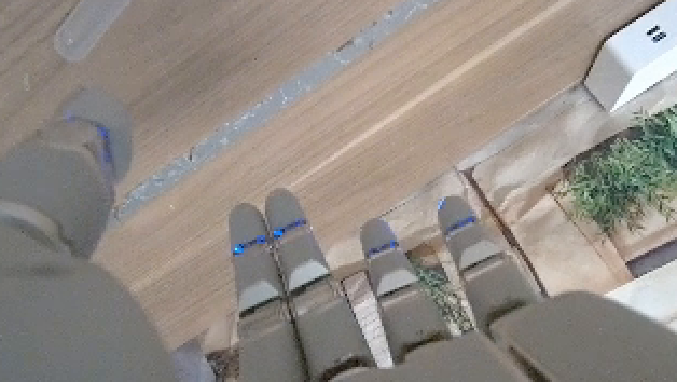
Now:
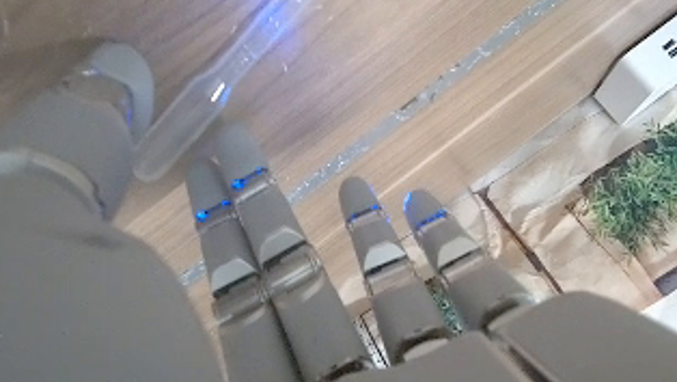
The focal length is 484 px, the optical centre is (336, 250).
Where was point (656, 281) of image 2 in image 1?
[628, 263]
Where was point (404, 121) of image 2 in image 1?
[346, 66]
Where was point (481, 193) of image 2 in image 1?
[467, 172]
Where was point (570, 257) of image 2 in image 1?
[543, 235]
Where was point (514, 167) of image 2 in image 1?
[500, 149]
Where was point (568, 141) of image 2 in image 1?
[555, 126]
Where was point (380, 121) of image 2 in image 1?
[317, 60]
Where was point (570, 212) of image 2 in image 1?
[549, 193]
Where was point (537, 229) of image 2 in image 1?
[516, 208]
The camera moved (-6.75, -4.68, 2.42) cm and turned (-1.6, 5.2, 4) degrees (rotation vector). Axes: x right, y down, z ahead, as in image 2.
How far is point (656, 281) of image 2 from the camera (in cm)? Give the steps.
In image 1: (628, 263)
Lens distortion: small
Corrected for the turn = (628, 263) rotated by (1.6, -5.2, -4) degrees = (571, 231)
Shift in x = 571 - 656 = -85 px
Pixels from centre = 571 - 336 = 235 px
Depth = (focal length × move right - pixels from centre × move ahead) / shift = (484 × (-6.75) - 235 × 2.42) / (-85) = (-3267 - 568.7) / (-85) = -3835.7 / (-85) = 45.1 cm
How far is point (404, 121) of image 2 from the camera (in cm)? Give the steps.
In image 1: (346, 66)
Lens distortion: small, but non-square pixels can throw off triangulation
Depth by eye ≈ 27.5 cm
